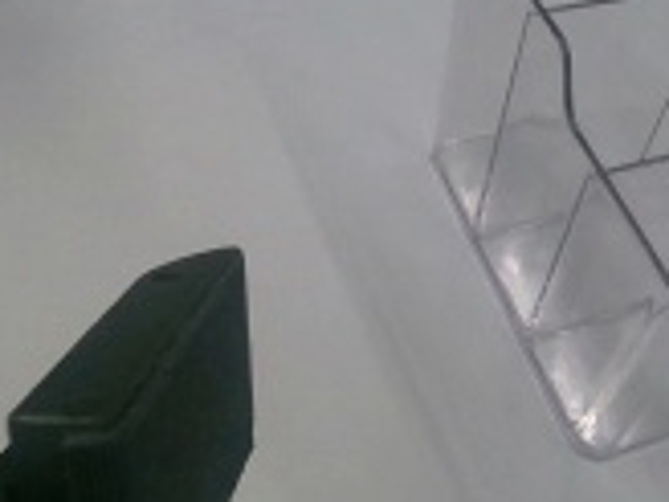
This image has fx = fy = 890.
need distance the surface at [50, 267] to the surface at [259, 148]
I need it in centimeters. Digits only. 7.9
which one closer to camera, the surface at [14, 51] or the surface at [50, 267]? surface at [50, 267]
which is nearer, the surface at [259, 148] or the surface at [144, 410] surface at [144, 410]
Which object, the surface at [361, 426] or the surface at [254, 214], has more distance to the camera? surface at [254, 214]
